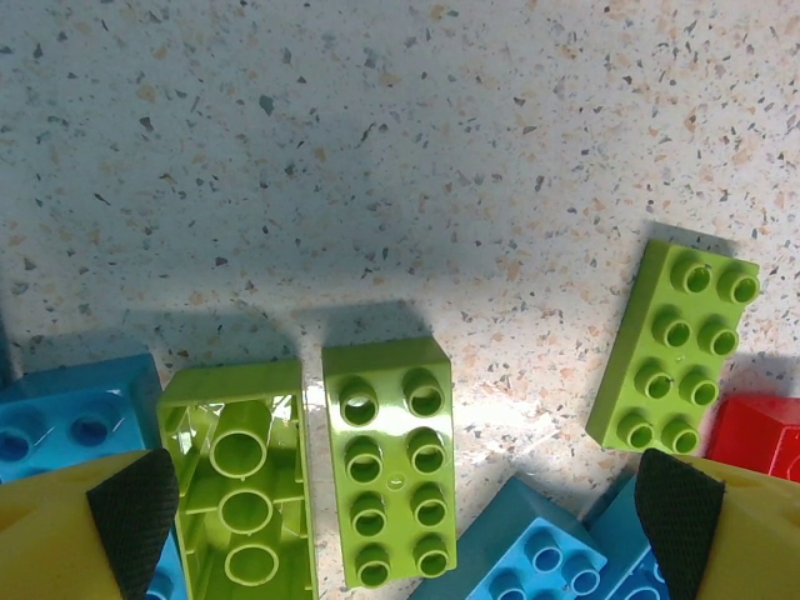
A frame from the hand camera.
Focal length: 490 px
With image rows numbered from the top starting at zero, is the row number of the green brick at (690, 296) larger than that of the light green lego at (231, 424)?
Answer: no
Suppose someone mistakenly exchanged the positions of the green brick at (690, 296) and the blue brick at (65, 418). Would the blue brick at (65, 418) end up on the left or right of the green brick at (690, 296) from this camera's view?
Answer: right
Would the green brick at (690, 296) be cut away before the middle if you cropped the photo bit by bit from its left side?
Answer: no
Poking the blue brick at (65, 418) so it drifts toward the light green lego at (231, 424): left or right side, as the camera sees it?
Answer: left
